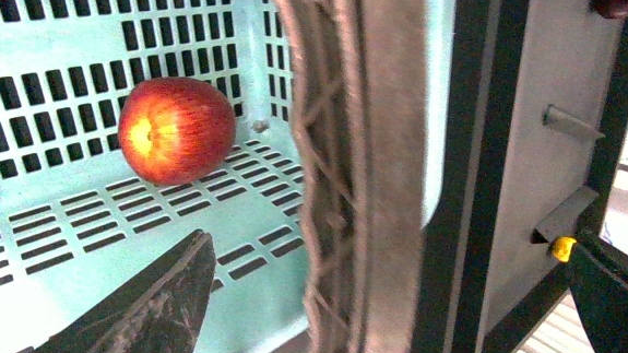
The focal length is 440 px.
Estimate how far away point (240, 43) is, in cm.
38.3
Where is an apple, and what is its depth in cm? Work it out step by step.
Pixel: (176, 130)
Edges: (118, 132), (235, 132)
Span in the image = 235 − 118 = 117 px
Actual span ≈ 8.2 cm
Distance = focal length × actual span ÷ span in the image = 440 × 8.2 ÷ 117 = 30.8 cm
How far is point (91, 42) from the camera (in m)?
0.307
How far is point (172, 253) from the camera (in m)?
0.088
